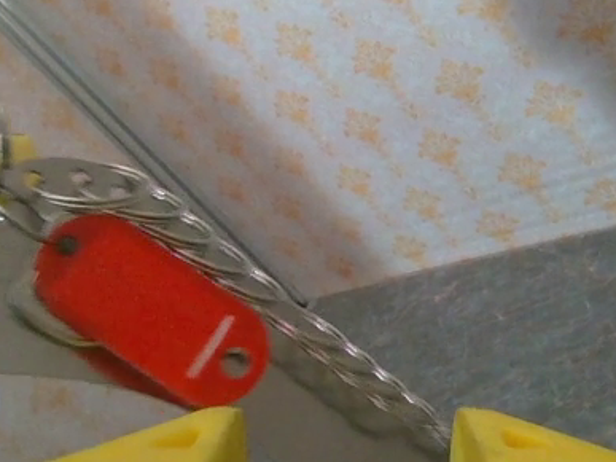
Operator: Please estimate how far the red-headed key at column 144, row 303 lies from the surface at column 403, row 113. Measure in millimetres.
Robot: About 596 mm
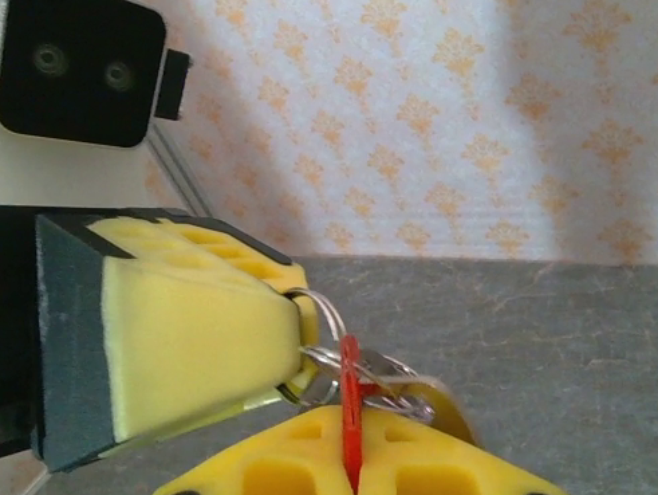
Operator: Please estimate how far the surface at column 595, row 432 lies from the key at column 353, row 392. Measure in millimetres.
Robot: About 470 mm
